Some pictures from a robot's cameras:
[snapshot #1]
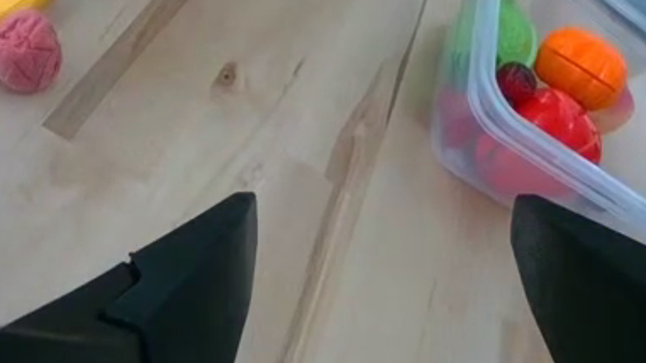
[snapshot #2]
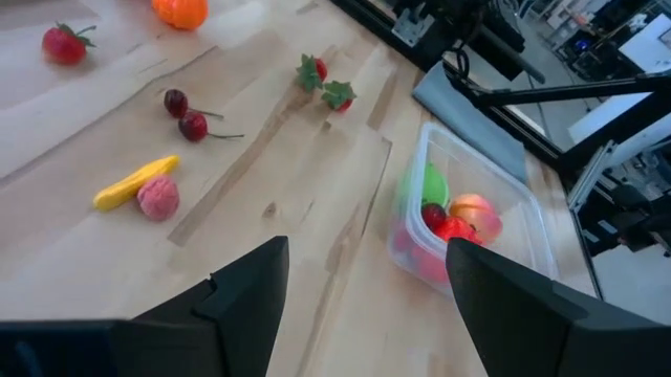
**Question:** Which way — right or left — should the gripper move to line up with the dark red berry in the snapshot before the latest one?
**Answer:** right

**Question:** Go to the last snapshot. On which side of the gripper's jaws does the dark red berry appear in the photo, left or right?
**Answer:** left

